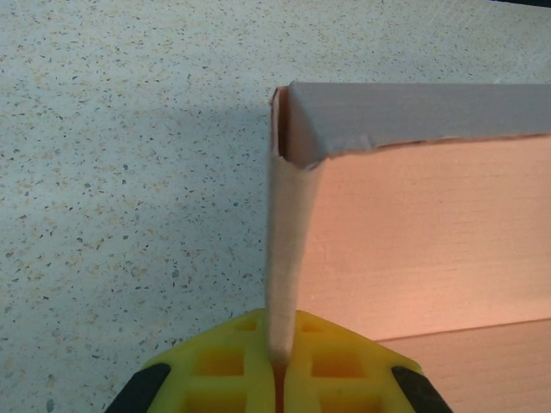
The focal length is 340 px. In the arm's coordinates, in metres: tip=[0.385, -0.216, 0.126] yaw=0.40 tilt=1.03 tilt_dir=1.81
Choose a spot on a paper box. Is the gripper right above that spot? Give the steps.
Paper box: at (410, 225)
Spot straight below the gripper: (227, 365)
Offset right in the image ~ 0.036 m
Offset up in the image ~ 0.028 m
Image right, in the arm's axes = (cos(yaw), sin(yaw)) = (cos(0.40), sin(0.40)) = (0.921, 0.389)
Image up, in the arm's axes = (-sin(yaw), cos(yaw)) = (-0.389, 0.921)
Move = offset right * image right + offset up * image up = 0.036 * (0.921, 0.389) + 0.028 * (-0.389, 0.921) = (0.022, 0.040) m
Goal = tip + move = (0.385, -0.216) + (0.022, 0.040) = (0.407, -0.176) m
Distance to move = sqrt(0.022**2 + 0.040**2) = 0.046 m
Lined up (within 0.02 m)? 0.046 >= 0.02, so no
